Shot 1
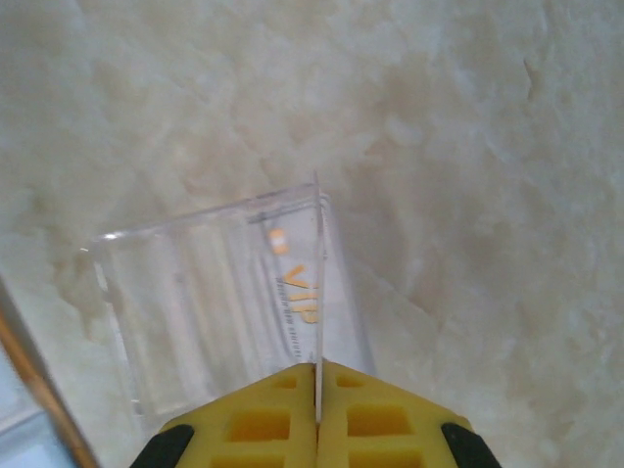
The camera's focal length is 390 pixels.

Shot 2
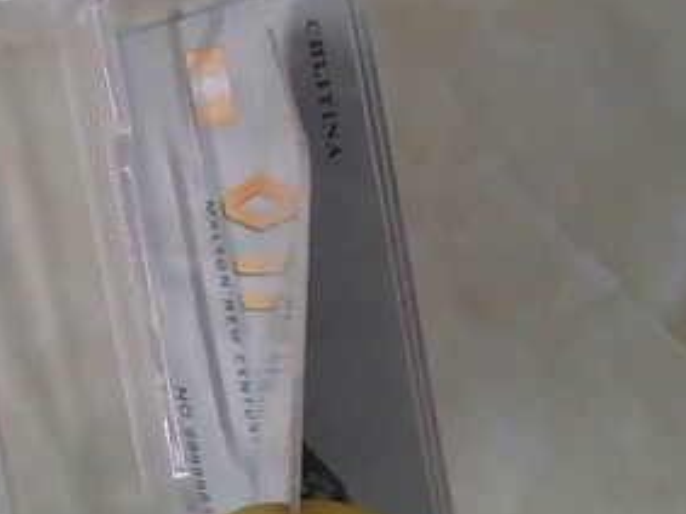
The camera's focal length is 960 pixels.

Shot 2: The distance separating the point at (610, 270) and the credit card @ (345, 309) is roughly 3.3 inches.
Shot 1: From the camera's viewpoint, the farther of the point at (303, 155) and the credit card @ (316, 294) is the point at (303, 155).
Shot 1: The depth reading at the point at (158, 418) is 8.2 inches.
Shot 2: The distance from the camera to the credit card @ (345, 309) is 5.0 inches.
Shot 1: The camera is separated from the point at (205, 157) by 8.6 inches.
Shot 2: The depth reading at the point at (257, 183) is 5.2 inches.
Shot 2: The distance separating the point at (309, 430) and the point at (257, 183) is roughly 1.4 inches.
